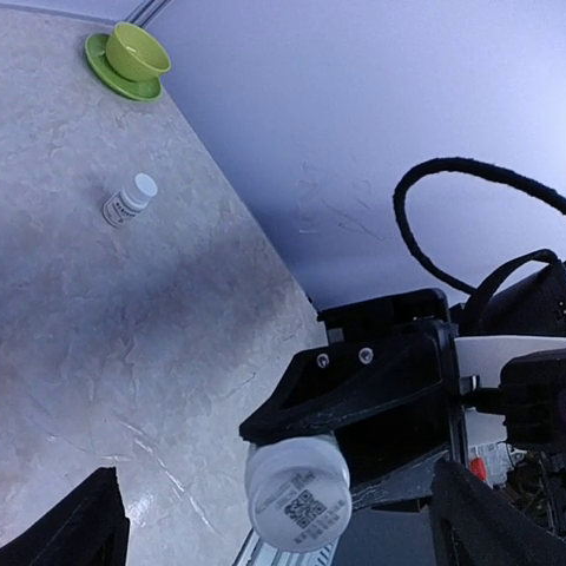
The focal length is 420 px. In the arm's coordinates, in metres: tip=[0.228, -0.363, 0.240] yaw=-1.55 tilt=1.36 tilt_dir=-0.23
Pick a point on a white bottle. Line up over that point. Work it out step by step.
White bottle: pixel (131, 201)
Spot straight below the gripper: (277, 489)
Gap right in the image ≈ -0.004 m
Gap up in the image ≈ 0.312 m
Image right, in the arm's axes = (cos(yaw), sin(yaw)) = (cos(-1.55), sin(-1.55)) = (0.021, -1.000)
Image up, in the arm's axes = (-sin(yaw), cos(yaw)) = (1.000, 0.021)
Move = gap right * image right + gap up * image up = -0.004 * (0.021, -1.000) + 0.312 * (1.000, 0.021) = (0.312, 0.011) m
Goal = tip + move = (0.228, -0.363) + (0.312, 0.011) = (0.540, -0.352) m
Distance to move = sqrt(0.312^2 + 0.011^2) = 0.312 m
Lined up before the move (within 0.02 m)? 0.312 >= 0.02, so no
